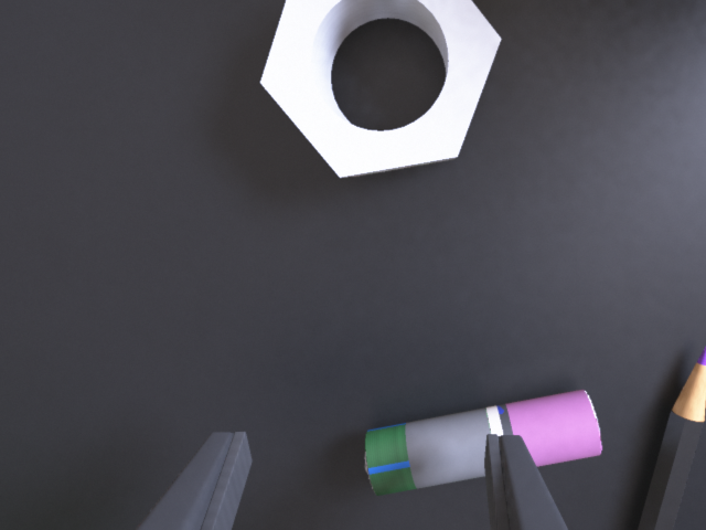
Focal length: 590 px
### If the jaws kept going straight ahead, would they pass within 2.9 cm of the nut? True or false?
false

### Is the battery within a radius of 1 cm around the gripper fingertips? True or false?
false

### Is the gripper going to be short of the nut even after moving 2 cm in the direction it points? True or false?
true

